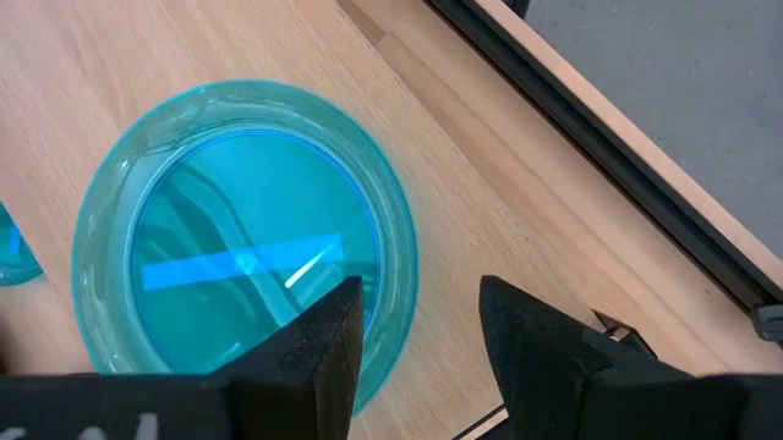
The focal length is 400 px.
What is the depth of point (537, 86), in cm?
29.4
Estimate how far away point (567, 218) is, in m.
0.298
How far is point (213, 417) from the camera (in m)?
0.036
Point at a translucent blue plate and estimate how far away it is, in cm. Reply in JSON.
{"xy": [246, 205], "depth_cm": 18.0}
